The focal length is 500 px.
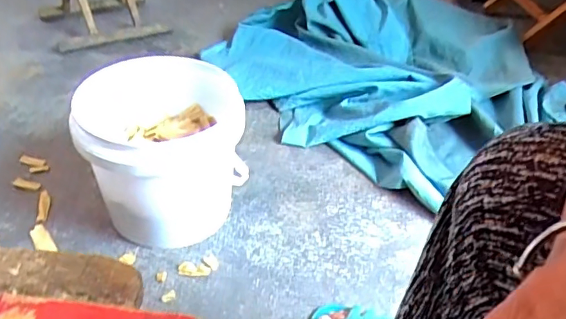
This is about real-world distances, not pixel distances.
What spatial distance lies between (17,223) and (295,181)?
0.481 m

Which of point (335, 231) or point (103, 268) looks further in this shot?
point (335, 231)

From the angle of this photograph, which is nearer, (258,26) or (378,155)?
(378,155)

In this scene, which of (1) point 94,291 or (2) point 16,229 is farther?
(2) point 16,229

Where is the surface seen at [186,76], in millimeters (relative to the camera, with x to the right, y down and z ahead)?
(-160, -139, 837)

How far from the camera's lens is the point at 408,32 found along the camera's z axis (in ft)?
4.471

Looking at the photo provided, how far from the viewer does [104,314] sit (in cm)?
22.4

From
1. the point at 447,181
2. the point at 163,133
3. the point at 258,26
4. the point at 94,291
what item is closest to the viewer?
the point at 94,291

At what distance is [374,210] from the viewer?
913 millimetres

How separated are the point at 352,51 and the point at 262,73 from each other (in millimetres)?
239

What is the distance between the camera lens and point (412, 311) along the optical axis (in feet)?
1.602

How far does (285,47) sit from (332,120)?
25.9cm

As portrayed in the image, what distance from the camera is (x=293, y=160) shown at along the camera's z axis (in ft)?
3.262

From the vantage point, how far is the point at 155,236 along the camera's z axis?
0.805 metres

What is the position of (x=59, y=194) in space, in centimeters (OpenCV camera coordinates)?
(-39.7, 6.2, 89.2)

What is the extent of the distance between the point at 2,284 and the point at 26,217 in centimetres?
65.1

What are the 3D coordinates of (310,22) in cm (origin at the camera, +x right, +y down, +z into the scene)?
(6.8, -33.1, 121.7)

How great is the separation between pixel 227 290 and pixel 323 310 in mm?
146

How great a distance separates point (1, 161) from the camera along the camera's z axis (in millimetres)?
937

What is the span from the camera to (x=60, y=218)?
0.842 metres

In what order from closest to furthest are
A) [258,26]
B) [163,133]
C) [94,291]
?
[94,291] < [163,133] < [258,26]

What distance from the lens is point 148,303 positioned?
28.87 inches

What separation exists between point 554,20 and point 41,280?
1619 millimetres
